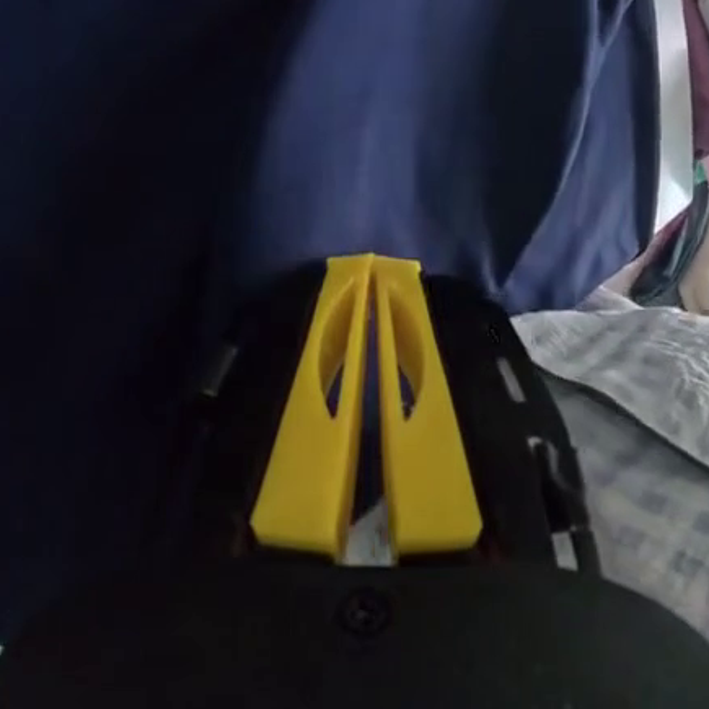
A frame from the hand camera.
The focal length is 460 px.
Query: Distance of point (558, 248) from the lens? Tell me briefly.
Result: I'd estimate 27.1 centimetres.
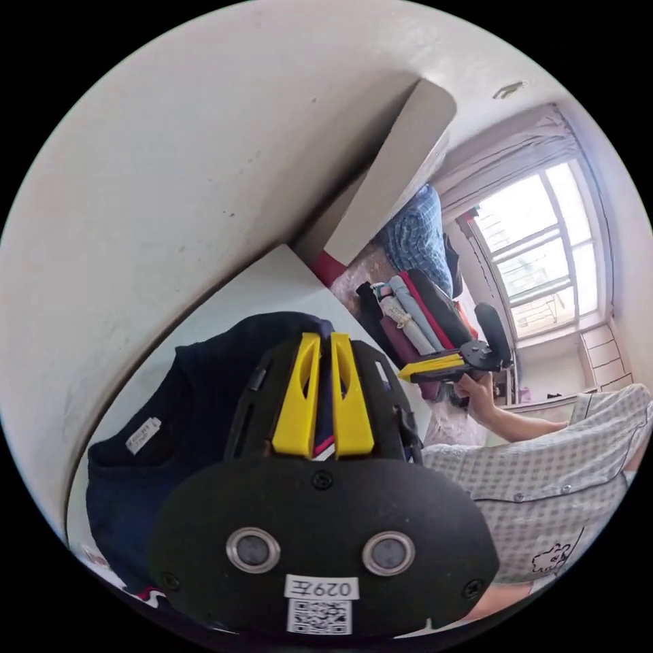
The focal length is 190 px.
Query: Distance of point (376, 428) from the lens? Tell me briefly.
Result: I'd estimate 6.7 centimetres.
